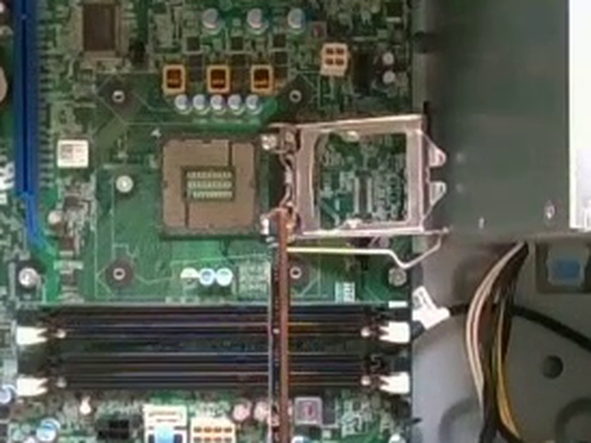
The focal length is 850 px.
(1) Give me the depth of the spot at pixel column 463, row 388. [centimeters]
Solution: Roughly 37.5 cm.
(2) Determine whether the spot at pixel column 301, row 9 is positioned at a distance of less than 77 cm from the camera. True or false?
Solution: True.
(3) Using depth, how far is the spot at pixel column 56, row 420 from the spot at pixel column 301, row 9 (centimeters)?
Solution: Roughly 20.1 cm.
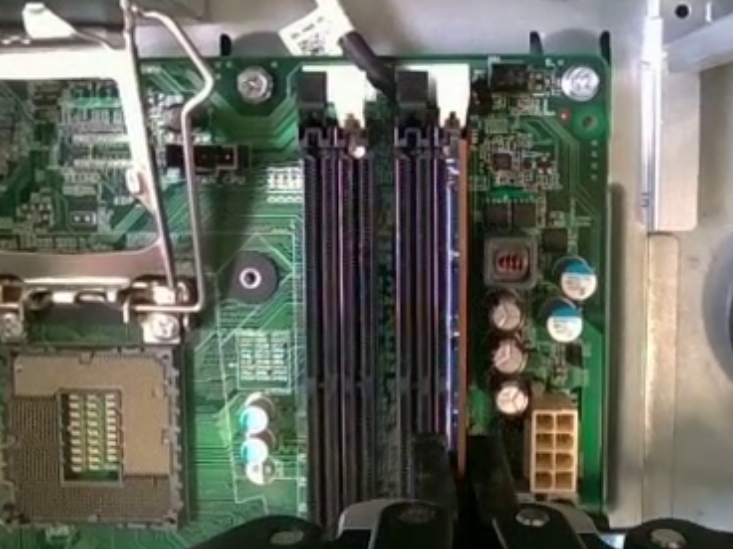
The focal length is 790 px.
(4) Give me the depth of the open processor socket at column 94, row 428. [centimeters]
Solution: Roughly 18.7 cm.
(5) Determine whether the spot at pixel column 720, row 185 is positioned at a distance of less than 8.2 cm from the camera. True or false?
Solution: False.
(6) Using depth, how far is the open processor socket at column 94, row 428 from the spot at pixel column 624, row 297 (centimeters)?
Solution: Roughly 12.7 cm.
